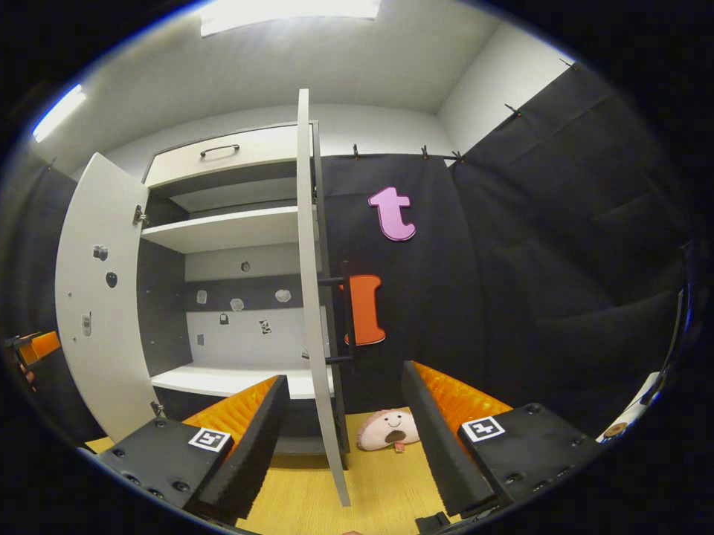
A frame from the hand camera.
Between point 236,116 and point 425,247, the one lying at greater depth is point 236,116.
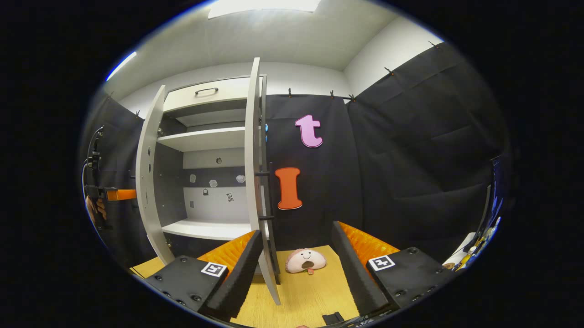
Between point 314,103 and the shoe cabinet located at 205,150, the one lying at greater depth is point 314,103.
